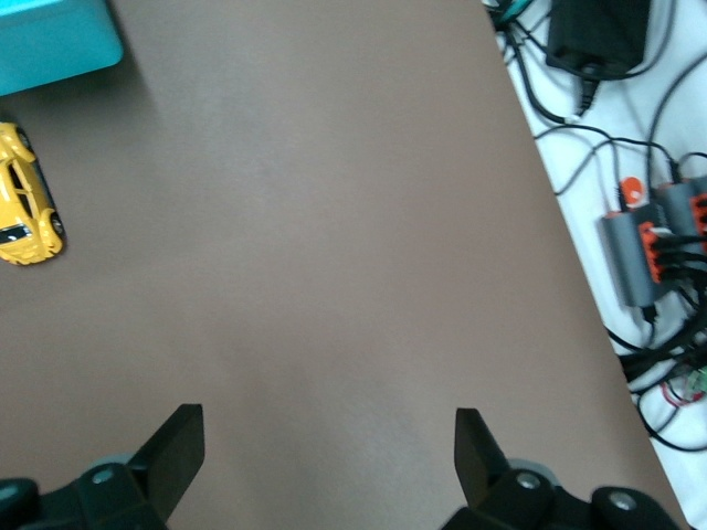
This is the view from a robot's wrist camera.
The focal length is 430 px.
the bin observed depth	0.283 m
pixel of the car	[25, 213]
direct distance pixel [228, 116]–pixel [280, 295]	0.156 m
